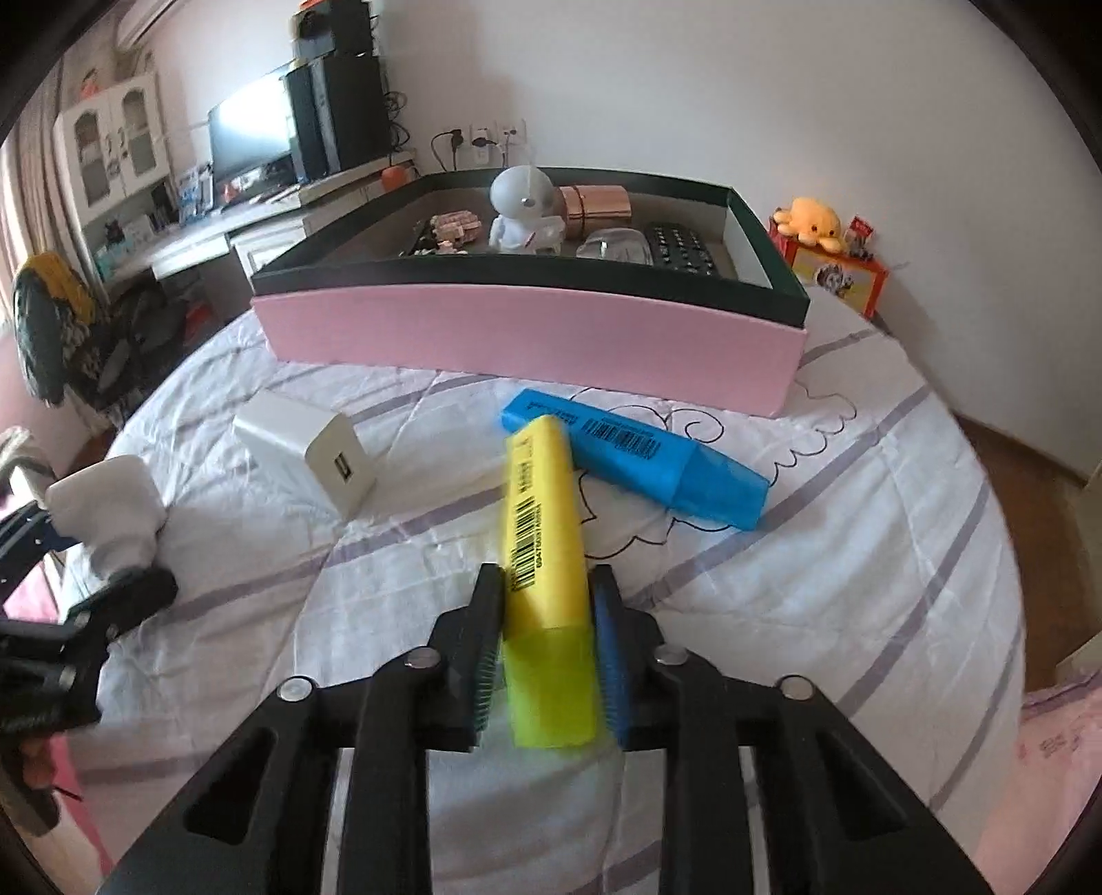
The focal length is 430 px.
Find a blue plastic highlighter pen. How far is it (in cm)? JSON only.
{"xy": [675, 470], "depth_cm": 12.9}
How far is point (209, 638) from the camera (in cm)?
10.5
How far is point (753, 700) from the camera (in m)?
0.07
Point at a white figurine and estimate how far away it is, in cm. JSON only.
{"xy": [522, 194], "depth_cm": 23.0}
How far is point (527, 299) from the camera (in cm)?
15.6
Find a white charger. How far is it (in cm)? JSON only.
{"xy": [308, 449], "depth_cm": 11.7}
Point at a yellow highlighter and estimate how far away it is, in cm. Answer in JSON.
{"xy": [549, 626], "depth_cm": 9.6}
